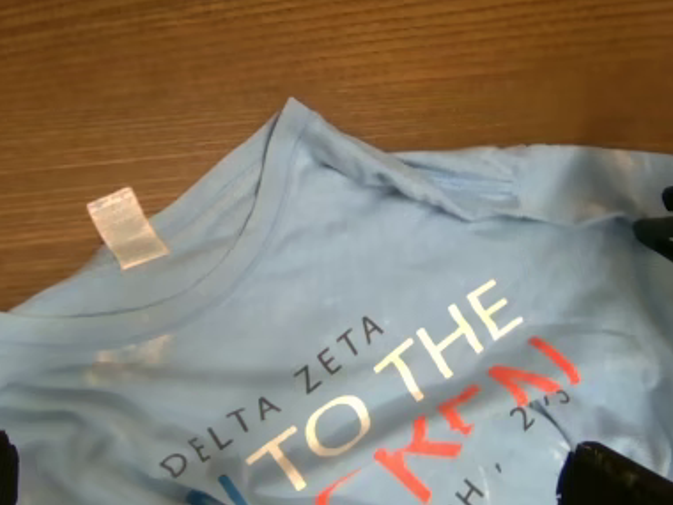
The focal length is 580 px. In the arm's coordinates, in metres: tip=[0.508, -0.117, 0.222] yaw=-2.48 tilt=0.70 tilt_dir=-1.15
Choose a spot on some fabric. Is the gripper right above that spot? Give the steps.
Fabric: at (296, 401)
Where the gripper would land: (208, 411)
Gap right in the picture ≈ 0.048 m
Gap up in the picture ≈ 0.006 m
Picture right, in the arm's axes = (cos(yaw), sin(yaw)) = (cos(-2.48), sin(-2.48)) = (-0.789, -0.614)
Picture up, in the arm's axes = (-sin(yaw), cos(yaw)) = (0.614, -0.789)
Move = gap right · picture right + gap up · picture up = 0.048 · (-0.789, -0.614) + 0.006 · (0.614, -0.789) = (-0.034, -0.034) m
Target = tip + move = (0.508, -0.117) + (-0.034, -0.034) = (0.474, -0.151) m
Distance to move = √((-0.034)² + (-0.034)²) = 0.048 m
Lined up (within 0.02 m)? 0.048 ≥ 0.02, so no
